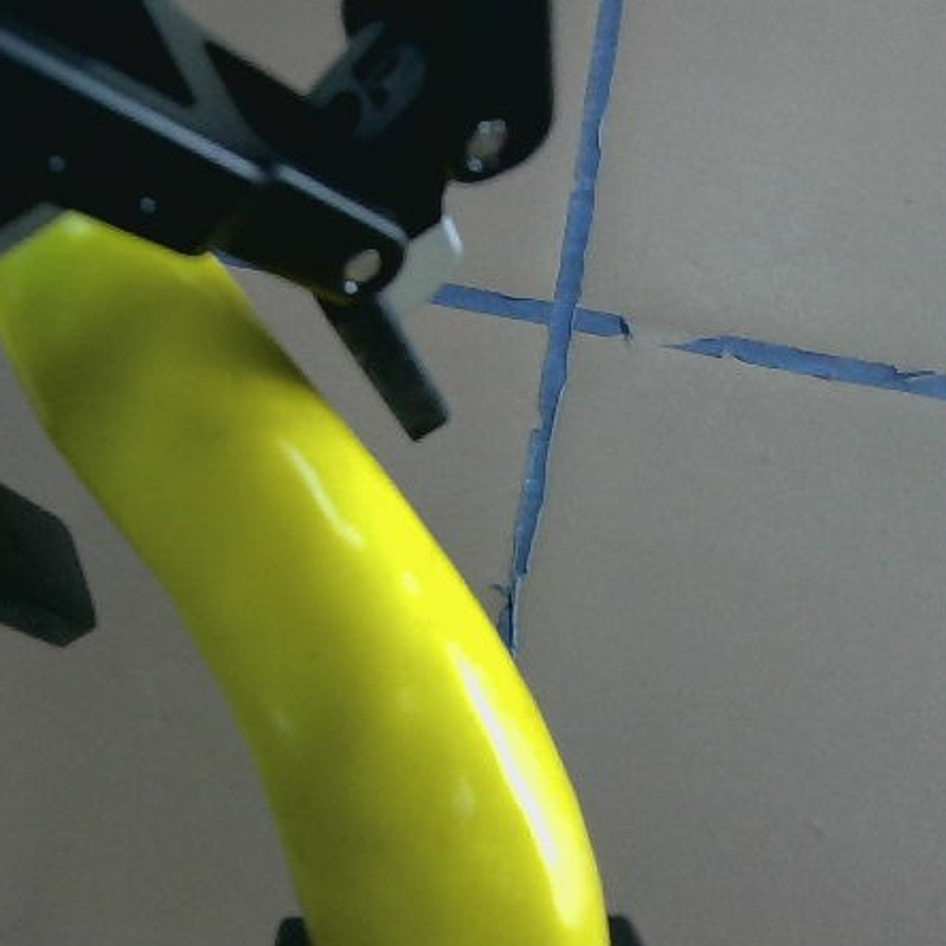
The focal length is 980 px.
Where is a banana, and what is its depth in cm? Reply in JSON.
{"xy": [322, 576], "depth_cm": 12.1}
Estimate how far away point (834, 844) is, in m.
0.310
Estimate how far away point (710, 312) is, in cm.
37.5
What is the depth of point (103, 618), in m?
0.338
